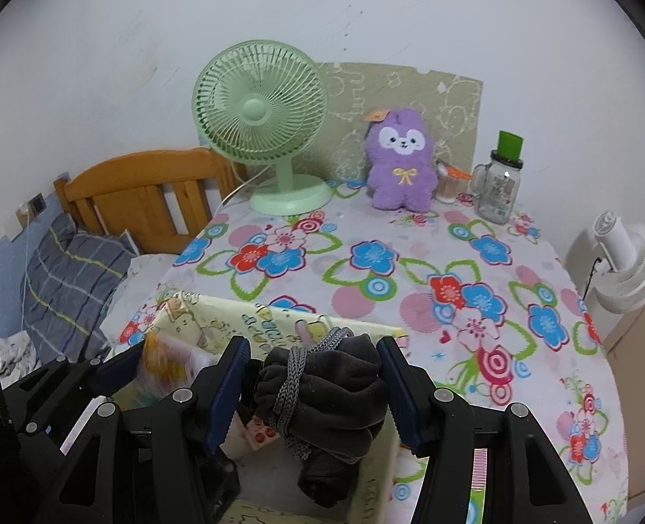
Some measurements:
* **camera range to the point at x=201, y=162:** 62.4 centimeters
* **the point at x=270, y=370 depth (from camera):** 10.0 centimeters
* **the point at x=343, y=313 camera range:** 32.6 centimeters
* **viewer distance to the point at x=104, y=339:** 59.7 centimeters
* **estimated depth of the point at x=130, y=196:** 72.6 centimeters
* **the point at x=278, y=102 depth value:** 35.1 centimeters
